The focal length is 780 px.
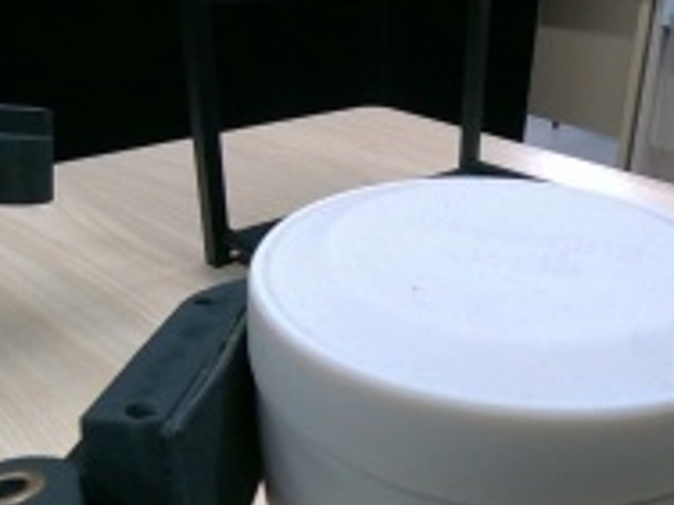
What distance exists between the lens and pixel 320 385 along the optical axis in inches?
2.81

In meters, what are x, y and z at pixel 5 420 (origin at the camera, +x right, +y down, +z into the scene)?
(-0.120, 0.062, 0.298)

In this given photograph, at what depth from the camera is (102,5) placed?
120.4 centimetres

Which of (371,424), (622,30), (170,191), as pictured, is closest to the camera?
(371,424)

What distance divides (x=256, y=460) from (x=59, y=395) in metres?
0.246

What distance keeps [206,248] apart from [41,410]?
13.3 cm

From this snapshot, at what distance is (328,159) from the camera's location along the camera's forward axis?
573 mm

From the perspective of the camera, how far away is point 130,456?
0.072 metres

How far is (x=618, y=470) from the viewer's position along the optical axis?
6.4cm

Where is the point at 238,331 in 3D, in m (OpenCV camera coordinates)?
(-0.011, 0.009, 0.089)

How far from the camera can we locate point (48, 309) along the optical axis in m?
0.373

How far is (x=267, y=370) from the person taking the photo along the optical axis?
7.9 centimetres

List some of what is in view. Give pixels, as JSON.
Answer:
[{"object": "white-lidded jar", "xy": [510, 388]}]

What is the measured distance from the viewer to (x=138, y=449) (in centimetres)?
7.1

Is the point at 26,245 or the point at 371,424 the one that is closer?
the point at 371,424

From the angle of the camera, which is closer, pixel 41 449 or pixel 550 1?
pixel 41 449

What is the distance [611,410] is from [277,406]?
3.3 centimetres
